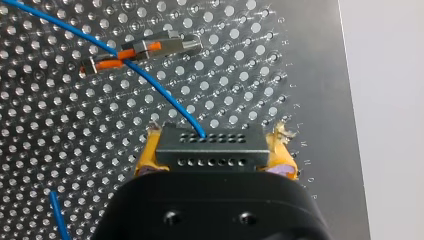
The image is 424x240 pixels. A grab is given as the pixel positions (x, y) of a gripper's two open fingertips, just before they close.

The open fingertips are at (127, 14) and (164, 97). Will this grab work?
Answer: Yes

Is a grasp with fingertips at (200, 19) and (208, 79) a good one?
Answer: No

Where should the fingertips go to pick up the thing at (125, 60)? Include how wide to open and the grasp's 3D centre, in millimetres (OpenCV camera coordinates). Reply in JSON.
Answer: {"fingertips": [[132, 22], [160, 91]], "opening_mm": 40, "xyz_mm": [-36, -37, 168]}

